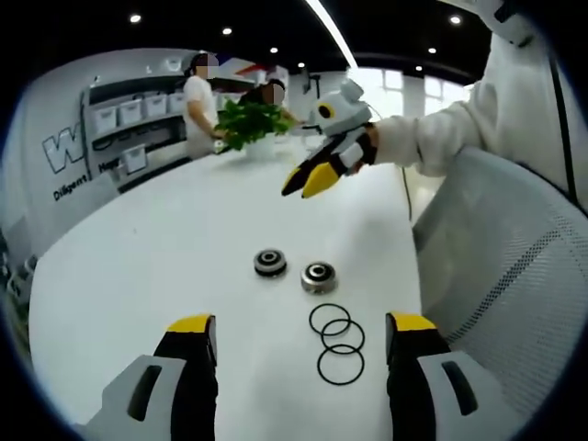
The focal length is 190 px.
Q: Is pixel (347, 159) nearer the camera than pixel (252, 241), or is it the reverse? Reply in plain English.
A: pixel (347, 159)
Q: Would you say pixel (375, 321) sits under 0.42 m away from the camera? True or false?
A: true
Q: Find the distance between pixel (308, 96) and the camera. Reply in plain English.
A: That's 4.256 m.
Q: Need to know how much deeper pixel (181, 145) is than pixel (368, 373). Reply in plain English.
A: Roughly 1.931 m farther from the camera.
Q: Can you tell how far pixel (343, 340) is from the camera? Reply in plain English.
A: The camera is 0.166 m from pixel (343, 340).
